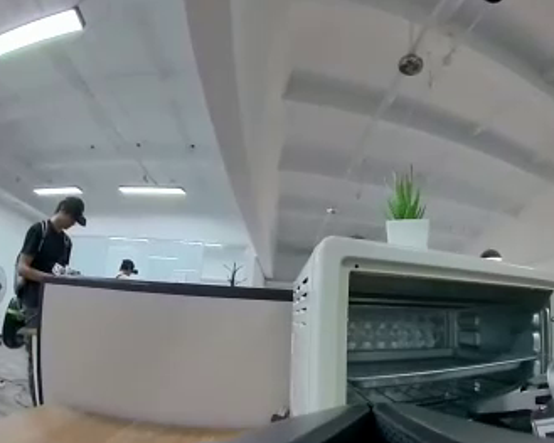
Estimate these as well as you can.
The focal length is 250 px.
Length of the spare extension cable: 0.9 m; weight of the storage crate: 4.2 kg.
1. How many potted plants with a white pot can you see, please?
One
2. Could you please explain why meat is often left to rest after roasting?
Resting lets the juices settle back through the meat, so less is lost when it is sliced.
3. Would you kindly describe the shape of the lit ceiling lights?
They are long, narrow rectangles.
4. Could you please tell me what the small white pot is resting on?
The toaster oven
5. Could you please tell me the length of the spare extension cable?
0.9 m
6. Which is closer to where the photo was taken from, the long pale partition counter at (159, 346) or the surface at (418, 236)?
surface at (418, 236)
